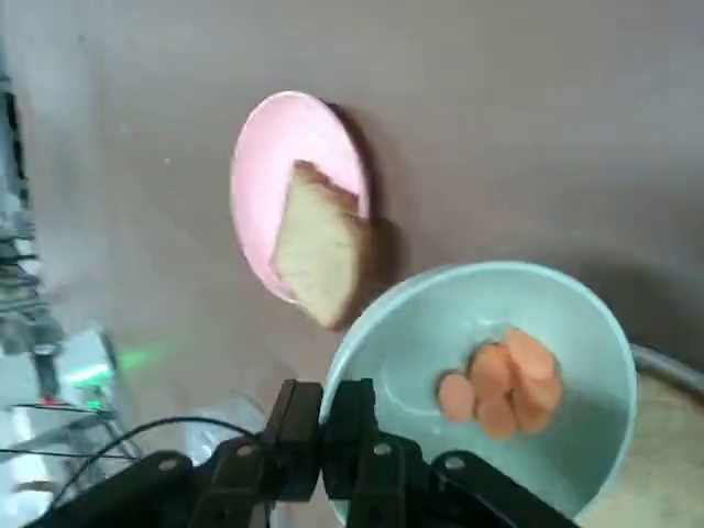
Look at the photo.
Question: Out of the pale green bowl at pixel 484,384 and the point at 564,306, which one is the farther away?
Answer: It's the pale green bowl at pixel 484,384.

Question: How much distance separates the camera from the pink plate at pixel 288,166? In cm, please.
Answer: About 42.5 cm from the camera.

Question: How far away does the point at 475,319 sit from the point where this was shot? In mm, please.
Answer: It's 173 mm away.

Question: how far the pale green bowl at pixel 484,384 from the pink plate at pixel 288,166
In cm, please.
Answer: 31.3 cm or so.

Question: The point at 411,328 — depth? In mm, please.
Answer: Roughly 171 mm from the viewpoint.

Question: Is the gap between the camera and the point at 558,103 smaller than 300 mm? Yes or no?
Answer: Yes

